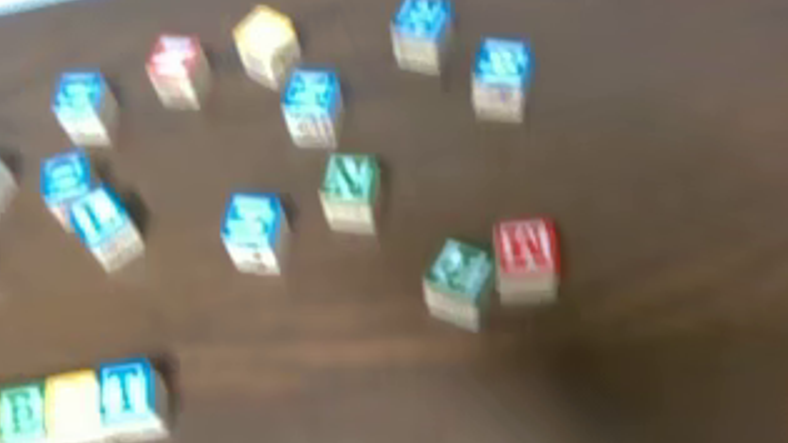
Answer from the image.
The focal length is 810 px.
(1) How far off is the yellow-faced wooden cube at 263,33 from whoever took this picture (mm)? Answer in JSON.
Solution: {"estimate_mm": 531}
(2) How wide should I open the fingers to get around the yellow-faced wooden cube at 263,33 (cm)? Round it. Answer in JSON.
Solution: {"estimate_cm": 4}
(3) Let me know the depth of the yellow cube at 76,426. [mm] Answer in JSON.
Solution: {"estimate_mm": 439}
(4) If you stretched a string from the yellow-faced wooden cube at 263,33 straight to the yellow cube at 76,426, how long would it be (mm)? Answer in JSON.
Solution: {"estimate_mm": 282}
